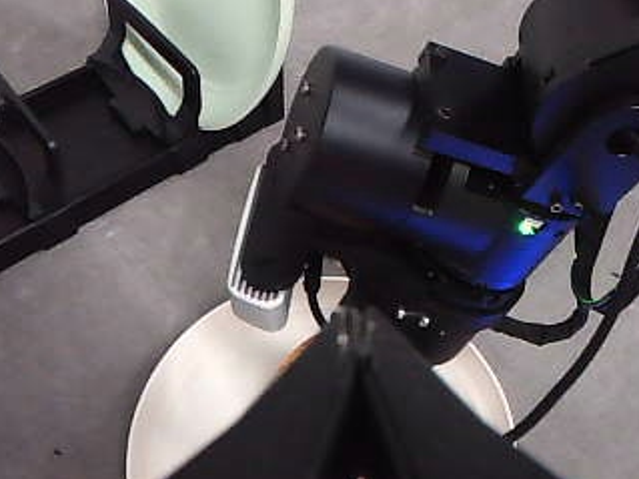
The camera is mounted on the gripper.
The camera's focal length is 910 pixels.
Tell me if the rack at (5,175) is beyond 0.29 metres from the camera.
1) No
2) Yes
2
